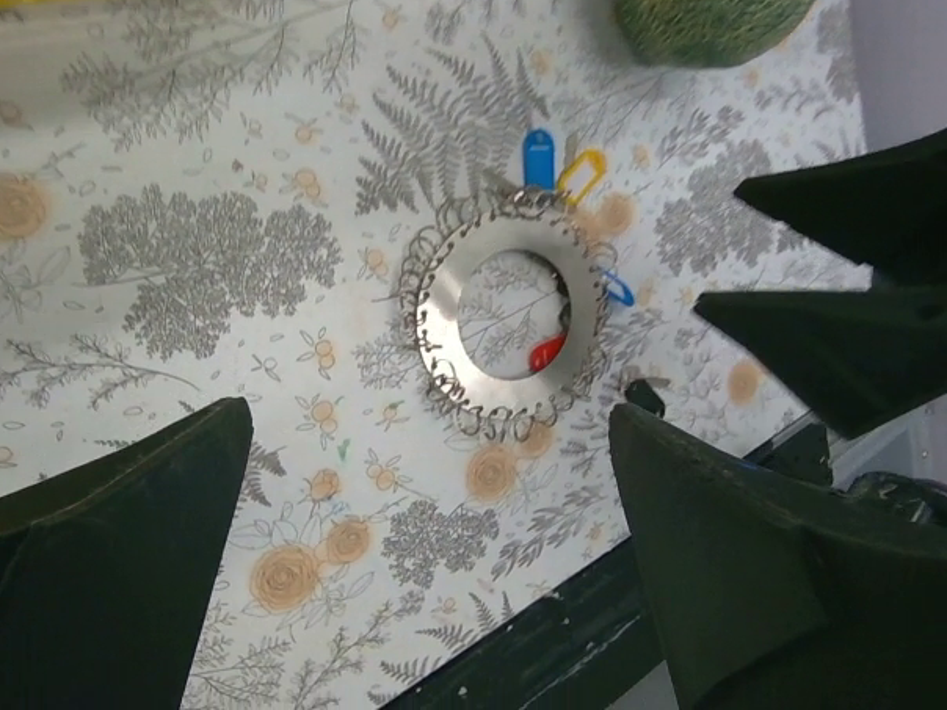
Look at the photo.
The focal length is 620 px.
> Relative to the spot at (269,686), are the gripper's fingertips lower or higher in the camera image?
In the camera image, the gripper's fingertips appear higher than the spot at (269,686).
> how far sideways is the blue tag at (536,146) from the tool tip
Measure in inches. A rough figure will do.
It comes to 3 in right.
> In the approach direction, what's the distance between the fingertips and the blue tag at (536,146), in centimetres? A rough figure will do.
28 cm ahead.
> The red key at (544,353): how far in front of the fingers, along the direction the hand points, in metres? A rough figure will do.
About 0.18 m, forward only.
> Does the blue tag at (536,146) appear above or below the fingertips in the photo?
The blue tag at (536,146) appears above the fingertips in the photo.
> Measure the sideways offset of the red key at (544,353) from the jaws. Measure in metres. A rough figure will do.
It's 0.08 m right.
